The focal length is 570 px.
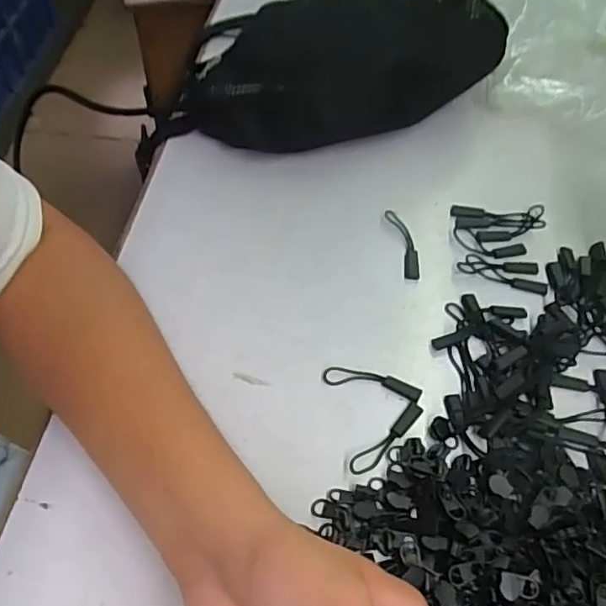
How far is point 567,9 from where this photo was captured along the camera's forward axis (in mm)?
605

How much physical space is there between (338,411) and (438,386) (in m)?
0.068

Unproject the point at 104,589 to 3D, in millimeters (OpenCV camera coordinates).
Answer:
(-100, 145, 272)

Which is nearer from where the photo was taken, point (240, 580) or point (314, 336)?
point (240, 580)

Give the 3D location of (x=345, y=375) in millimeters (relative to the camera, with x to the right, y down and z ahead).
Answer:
(26, 46, 356)

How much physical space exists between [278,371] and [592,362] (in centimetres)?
20.1

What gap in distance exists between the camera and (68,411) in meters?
0.293

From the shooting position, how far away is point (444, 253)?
42.8 centimetres

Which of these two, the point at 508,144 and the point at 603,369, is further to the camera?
the point at 508,144

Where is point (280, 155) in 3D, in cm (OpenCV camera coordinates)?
(-1.8, -11.4, 46.6)

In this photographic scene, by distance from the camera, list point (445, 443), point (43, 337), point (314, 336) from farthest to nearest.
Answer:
point (314, 336)
point (445, 443)
point (43, 337)

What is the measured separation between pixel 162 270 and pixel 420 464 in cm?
21.4

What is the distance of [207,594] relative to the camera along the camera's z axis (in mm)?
221

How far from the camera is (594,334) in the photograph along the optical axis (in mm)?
385

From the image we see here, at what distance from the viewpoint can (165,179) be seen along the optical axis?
1.478 feet

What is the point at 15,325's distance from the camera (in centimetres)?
30.4

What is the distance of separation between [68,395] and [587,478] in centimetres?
29.2

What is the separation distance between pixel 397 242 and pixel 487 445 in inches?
6.31

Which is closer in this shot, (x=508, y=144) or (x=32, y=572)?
(x=32, y=572)

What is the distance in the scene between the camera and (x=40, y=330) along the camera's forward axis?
30.0 cm

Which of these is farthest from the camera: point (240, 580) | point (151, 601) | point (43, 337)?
point (43, 337)

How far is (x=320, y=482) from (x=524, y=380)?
0.140m

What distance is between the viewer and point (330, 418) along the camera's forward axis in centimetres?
34.0
